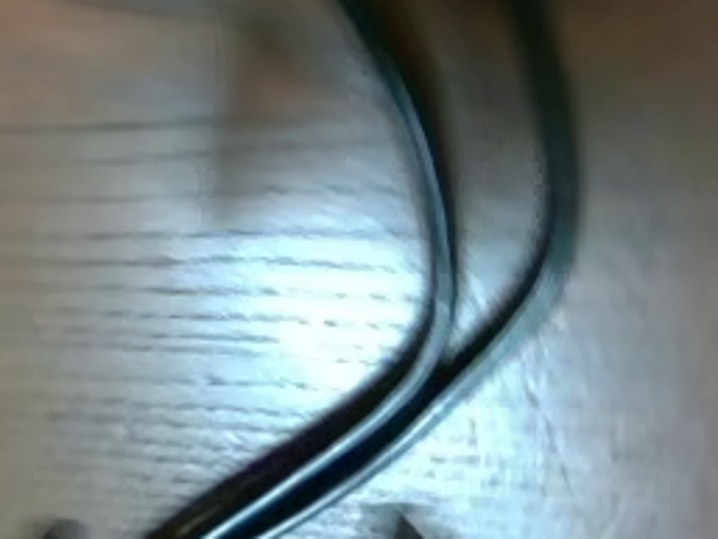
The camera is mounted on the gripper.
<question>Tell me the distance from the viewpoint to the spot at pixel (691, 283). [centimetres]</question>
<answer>12.4 centimetres.</answer>
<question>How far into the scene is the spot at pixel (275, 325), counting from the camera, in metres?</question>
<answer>0.131 metres.</answer>
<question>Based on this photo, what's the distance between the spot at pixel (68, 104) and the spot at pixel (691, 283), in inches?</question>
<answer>3.3 inches.</answer>
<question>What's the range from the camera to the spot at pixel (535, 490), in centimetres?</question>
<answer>14.1 centimetres.</answer>
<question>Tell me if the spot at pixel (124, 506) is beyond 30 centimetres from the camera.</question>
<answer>No.</answer>
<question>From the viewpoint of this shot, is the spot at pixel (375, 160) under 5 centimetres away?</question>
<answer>No.</answer>
